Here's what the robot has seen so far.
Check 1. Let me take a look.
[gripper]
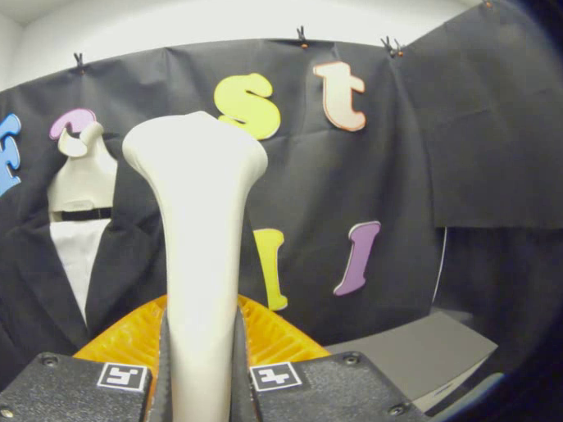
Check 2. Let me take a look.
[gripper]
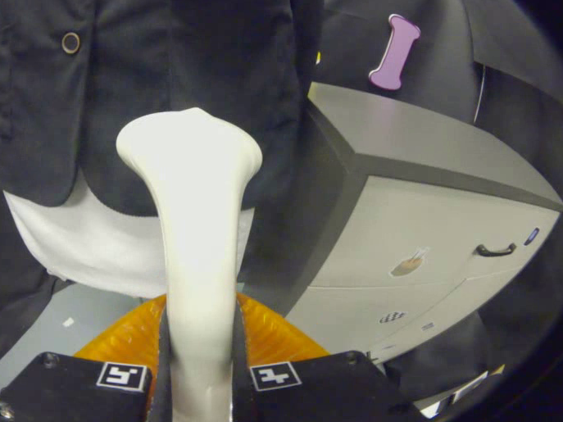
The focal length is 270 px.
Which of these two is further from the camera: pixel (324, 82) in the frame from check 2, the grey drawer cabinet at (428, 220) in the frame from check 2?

Pixel (324, 82) in the frame from check 2

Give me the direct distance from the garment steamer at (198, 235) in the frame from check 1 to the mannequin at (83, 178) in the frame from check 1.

Around 0.271 m

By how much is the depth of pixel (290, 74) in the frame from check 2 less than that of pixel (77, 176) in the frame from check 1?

0.054 m

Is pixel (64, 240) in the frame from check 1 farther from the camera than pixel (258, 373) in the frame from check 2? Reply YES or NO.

YES

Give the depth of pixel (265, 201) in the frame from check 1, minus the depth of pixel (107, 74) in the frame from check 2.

0.620 m

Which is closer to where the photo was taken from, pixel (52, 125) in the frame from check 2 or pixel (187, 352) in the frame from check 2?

Pixel (187, 352) in the frame from check 2

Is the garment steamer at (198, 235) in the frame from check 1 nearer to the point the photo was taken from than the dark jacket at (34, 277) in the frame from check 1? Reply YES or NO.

YES

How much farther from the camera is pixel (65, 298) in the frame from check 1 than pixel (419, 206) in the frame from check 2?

0.048 m

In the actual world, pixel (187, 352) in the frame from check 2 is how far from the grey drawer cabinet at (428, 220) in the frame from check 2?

Around 0.209 m

